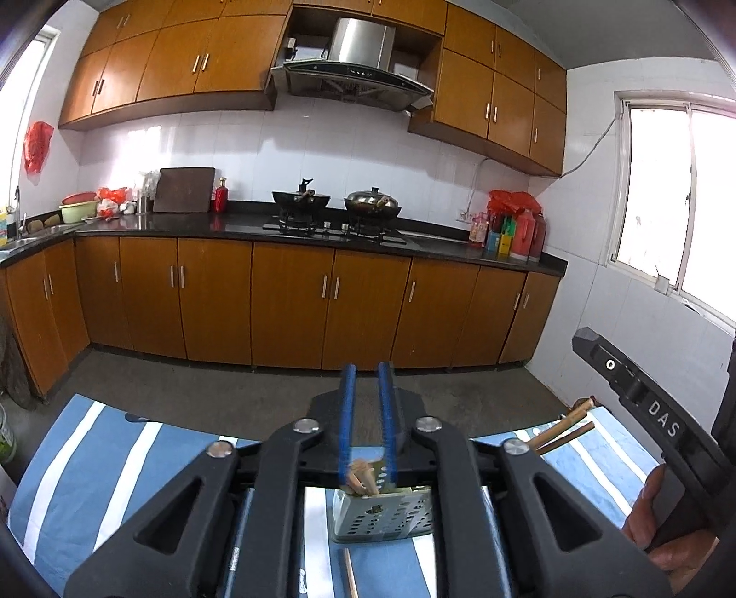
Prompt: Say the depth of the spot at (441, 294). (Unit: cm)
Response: 147.6 centimetres.

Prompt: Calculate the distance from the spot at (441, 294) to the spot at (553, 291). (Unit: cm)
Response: 92.4 centimetres.

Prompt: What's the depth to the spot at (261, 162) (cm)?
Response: 152.0 centimetres.

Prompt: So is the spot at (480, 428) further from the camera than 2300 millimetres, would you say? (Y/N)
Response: N.

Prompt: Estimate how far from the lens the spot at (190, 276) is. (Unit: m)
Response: 1.145 metres.

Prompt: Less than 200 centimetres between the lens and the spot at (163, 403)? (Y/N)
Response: Y.

